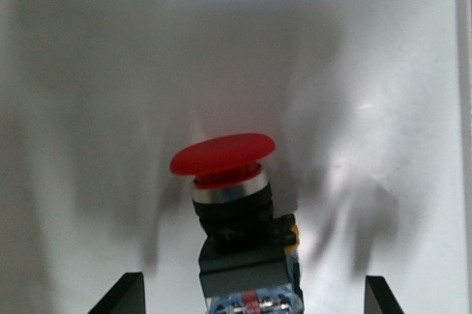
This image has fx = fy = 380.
Point the gripper at the red cap: going by the camera picture, up or down? Answer in JSON. -> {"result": "up"}
Range to the red cap, in centimetres? Answer in JSON. -> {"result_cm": 13.7}
I need to line up with the red cap. How far sideways, in centimetres? Answer in JSON. Count left as positive. -> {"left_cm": 1.2}
